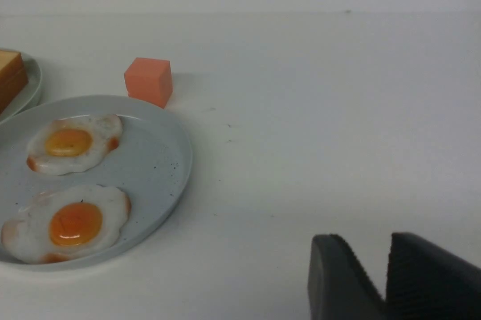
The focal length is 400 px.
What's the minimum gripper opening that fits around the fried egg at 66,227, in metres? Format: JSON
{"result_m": 0.090}
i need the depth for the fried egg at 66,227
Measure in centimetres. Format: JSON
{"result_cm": 28.0}
